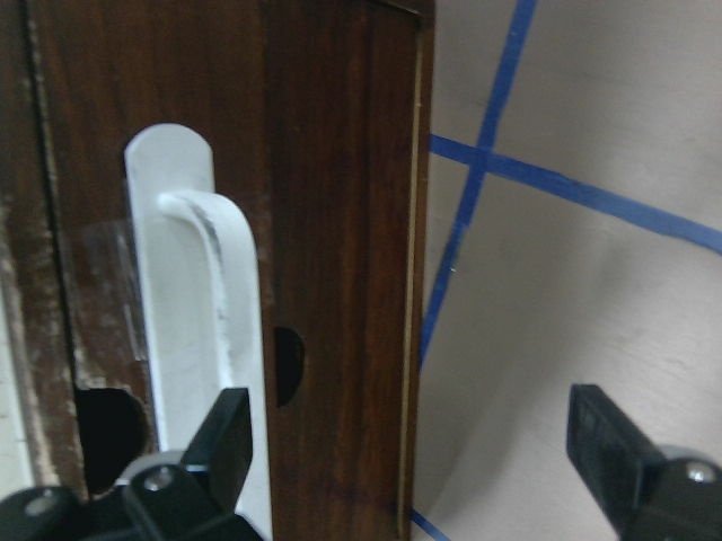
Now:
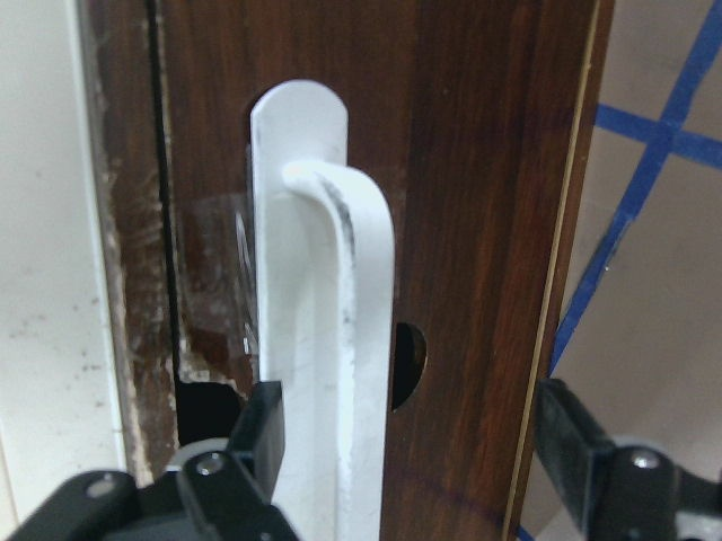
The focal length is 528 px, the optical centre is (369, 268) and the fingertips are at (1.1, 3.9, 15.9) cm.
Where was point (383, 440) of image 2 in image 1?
[266, 431]
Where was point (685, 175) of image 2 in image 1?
[499, 189]
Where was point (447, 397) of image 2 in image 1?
[329, 392]
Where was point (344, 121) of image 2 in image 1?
[209, 155]
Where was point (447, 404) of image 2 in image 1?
[330, 398]
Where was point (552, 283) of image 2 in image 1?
[412, 285]
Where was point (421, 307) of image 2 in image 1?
[296, 312]
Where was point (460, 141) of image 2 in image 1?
[315, 169]
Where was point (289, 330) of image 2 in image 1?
[175, 336]
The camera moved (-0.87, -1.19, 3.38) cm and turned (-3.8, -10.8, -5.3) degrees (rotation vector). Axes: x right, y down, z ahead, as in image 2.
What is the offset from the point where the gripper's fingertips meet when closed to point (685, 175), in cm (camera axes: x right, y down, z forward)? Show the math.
Match in image 1: (499, 189)
Lens distortion: small
With the camera's turn undone = (499, 189) rotated by (3.8, 10.8, 5.3) degrees = (623, 164)
Shift in x = 623 - 685 = -62 px
Pixels from centre = 623 - 369 = 254 px
Depth = (focal length * move right - pixels from centre * move ahead) / shift = (528 * (-0.87) - 254 * 3.38) / (-62) = (-459.36 - 858.52) / (-62) = -1317.88 / (-62) = 21.3 cm
Right of the camera = (x - centre x) * depth / focal length = (685 - 369) * 21.3 / 528 = 12.7 cm
Down from the camera = (y - centre y) * depth / focal length = (175 - 268) * 21.3 / 528 = -3.8 cm
From the fingertips = (right, down, depth) - fingertips = (12.7, -3.8, 21.3) - (1.1, 3.9, 15.9) = (11.6, -7.7, 5.4) cm
Between the fingers? no
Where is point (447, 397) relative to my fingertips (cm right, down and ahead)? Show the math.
Match in image 1: (329, 392)
Lens distortion: small
With the camera's turn undone = (329, 392) rotated by (3.8, 10.8, 5.3) degrees = (419, 356)
Shift in y = 356 - 397 = -41 px
Pixels from centre = 356 - 268 = 88 px
Depth = (focal length * move down - pixels from centre * move ahead) / shift = (528 * (-1.19) - 88 * 3.38) / (-41) = (-628.32 - 297.44) / (-41) = -925.76 / (-41) = 22.6 cm
Right of the camera = (x - centre x) * depth / focal length = (447 - 369) * 22.6 / 528 = 3.3 cm
Down from the camera = (y - centre y) * depth / focal length = (397 - 268) * 22.6 / 528 = 5.5 cm
From the fingertips = (right, down, depth) - fingertips = (3.3, 5.5, 22.6) - (1.1, 3.9, 15.9) = (2.2, 1.6, 6.7) cm
Between the fingers? no
